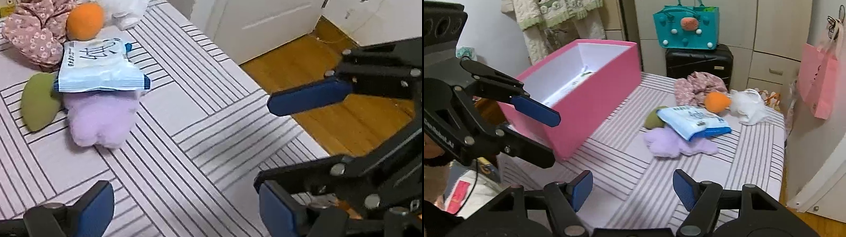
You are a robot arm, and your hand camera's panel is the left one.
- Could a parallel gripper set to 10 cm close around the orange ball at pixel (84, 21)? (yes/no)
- yes
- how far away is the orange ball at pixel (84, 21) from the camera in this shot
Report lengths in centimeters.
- 38.3 cm
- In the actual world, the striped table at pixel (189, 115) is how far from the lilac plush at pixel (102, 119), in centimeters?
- 11.4 cm
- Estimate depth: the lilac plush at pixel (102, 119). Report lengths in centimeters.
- 30.4 cm
